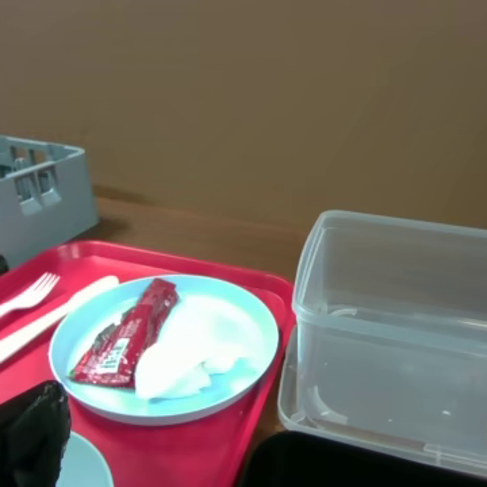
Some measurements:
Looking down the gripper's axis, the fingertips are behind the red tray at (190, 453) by 13 centimetres.
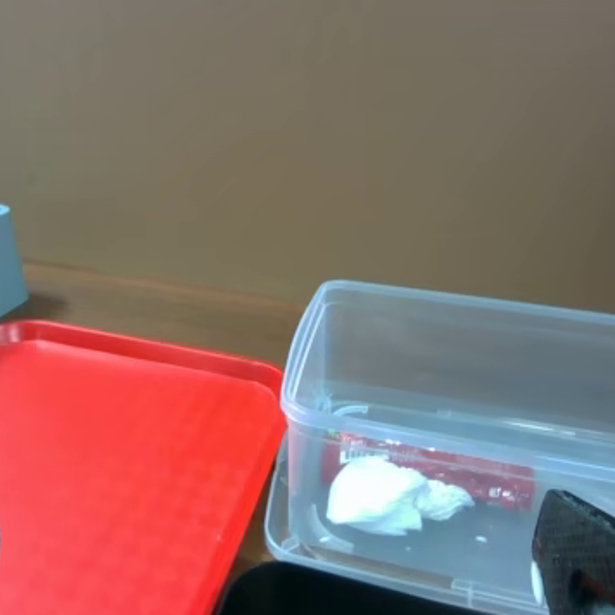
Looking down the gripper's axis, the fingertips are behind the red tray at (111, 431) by 26 centimetres.
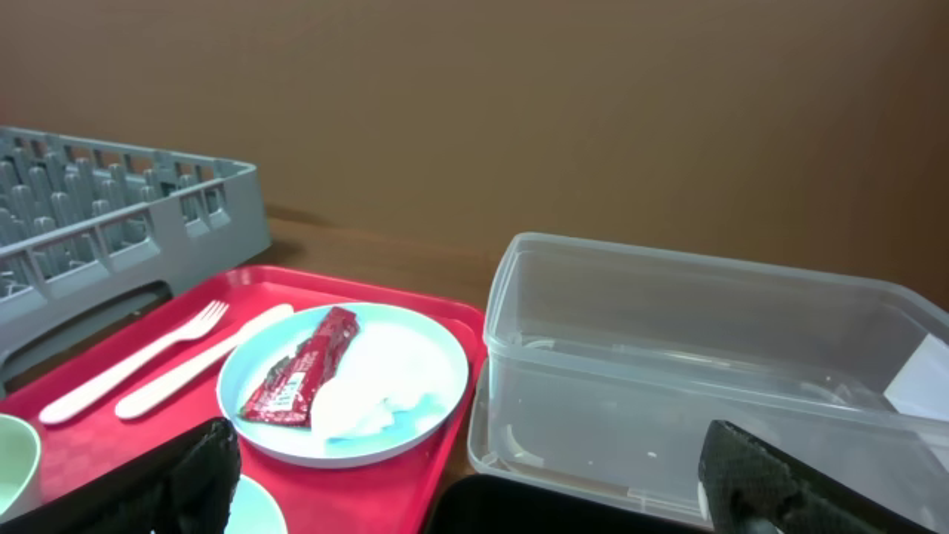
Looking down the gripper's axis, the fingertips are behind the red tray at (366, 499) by 13 centimetres.
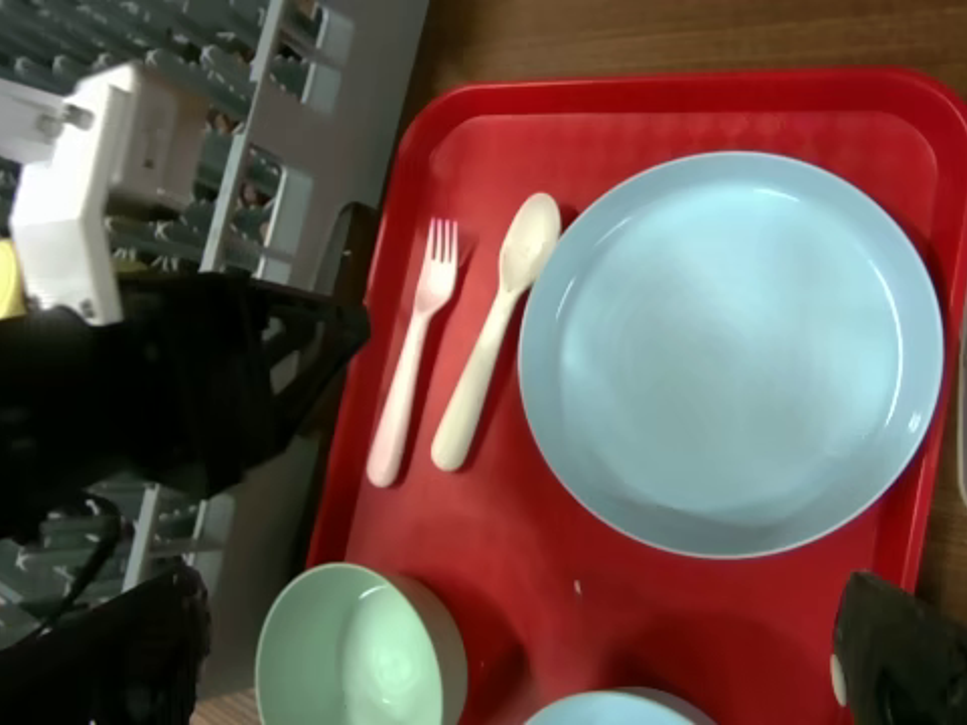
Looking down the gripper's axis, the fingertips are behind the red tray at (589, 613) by 17 centimetres.
